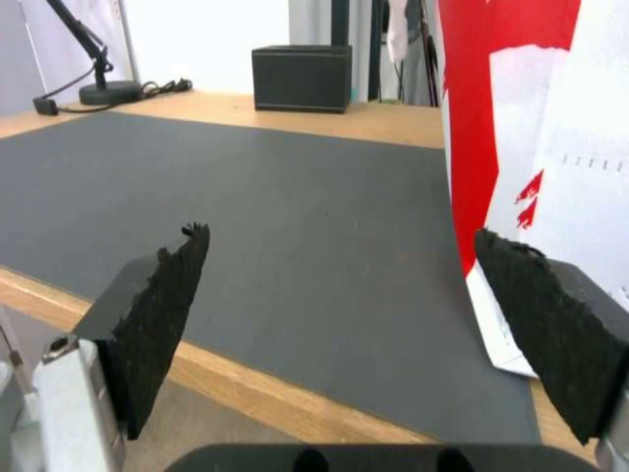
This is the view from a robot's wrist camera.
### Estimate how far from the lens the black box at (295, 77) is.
About 683 millimetres.

